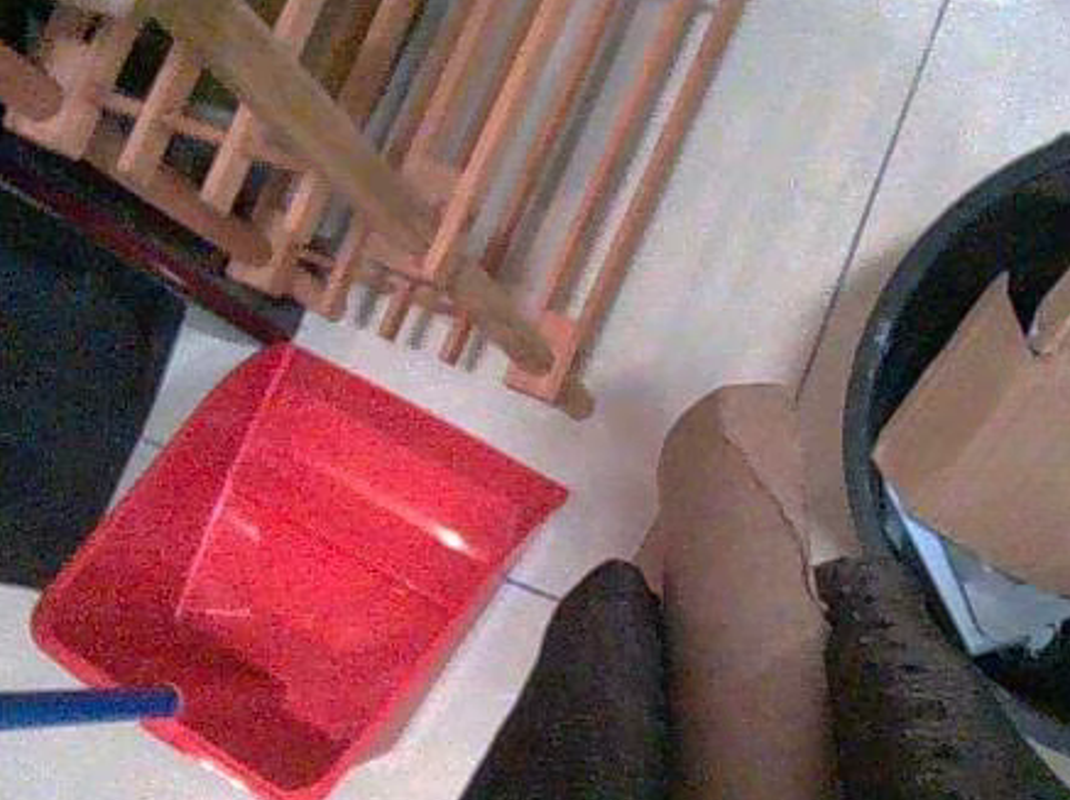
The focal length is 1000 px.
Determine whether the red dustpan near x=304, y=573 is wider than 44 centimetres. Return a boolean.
false
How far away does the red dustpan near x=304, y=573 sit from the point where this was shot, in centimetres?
72.7 centimetres
